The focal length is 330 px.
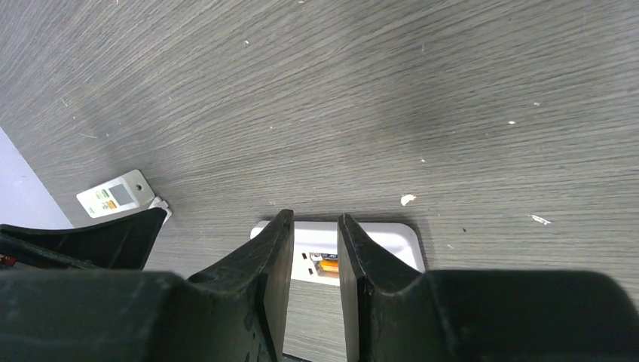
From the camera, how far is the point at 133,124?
11.64 inches

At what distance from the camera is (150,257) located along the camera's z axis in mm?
430

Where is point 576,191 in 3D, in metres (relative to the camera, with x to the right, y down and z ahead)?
(0.113, 0.004, 0.143)

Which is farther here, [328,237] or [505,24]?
[328,237]

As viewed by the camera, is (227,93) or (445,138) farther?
(227,93)

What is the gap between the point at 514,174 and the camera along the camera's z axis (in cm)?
15.3

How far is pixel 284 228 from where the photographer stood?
118 mm

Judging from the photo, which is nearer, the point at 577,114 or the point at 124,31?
the point at 577,114

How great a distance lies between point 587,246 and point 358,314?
0.14 m

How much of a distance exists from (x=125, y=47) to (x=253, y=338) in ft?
0.88

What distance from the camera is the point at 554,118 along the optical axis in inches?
5.28

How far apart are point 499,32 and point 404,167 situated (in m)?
0.08

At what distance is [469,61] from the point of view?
5.50 inches

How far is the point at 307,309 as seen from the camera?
11.78 inches

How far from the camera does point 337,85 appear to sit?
0.18m

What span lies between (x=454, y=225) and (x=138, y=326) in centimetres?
17.7

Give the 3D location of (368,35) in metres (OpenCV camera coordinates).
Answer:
(0.023, -0.070, 0.156)

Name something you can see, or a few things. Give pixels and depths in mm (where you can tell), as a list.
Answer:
- orange battery [325, 264]: 224 mm
- remote control [384, 241]
